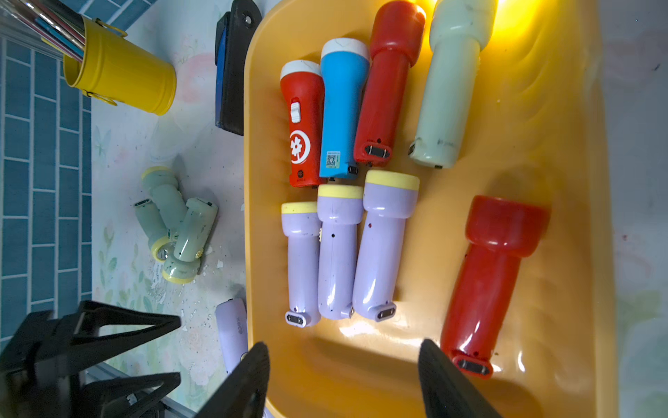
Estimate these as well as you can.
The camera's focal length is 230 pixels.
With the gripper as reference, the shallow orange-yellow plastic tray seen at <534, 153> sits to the right.
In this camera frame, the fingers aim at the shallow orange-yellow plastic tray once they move up.
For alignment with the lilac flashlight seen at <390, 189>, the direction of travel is right.
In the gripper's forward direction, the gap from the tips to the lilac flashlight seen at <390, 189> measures 11.4 centimeters.
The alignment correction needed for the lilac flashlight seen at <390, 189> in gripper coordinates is 4.1 centimeters to the right and 2.2 centimeters up.
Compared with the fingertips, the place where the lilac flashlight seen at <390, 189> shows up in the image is higher.
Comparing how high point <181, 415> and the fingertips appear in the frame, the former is lower.
